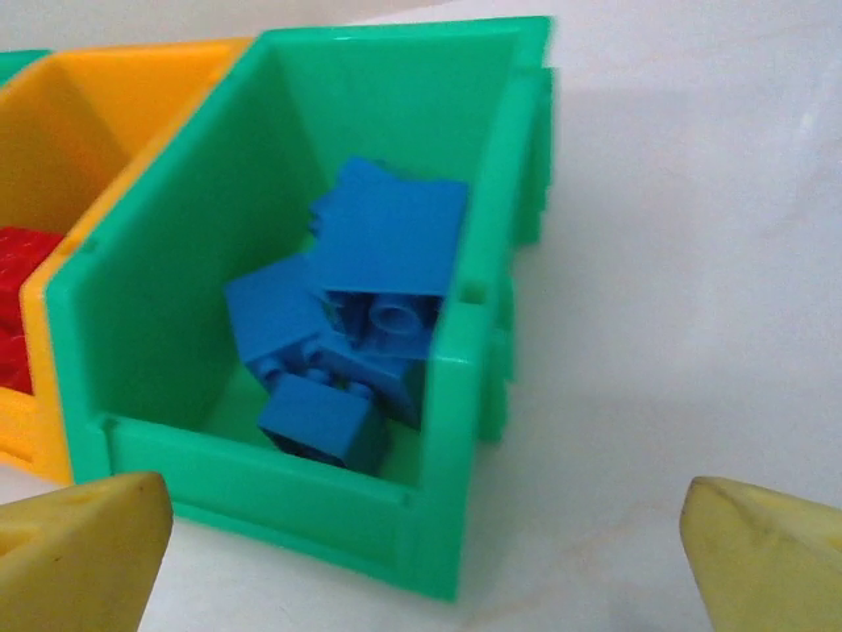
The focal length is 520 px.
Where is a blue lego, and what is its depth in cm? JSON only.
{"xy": [320, 421], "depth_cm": 15.2}
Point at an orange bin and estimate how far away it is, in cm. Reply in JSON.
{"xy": [88, 117], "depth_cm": 25.9}
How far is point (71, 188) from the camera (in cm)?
25.7
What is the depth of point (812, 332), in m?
0.174
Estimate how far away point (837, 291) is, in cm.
18.1
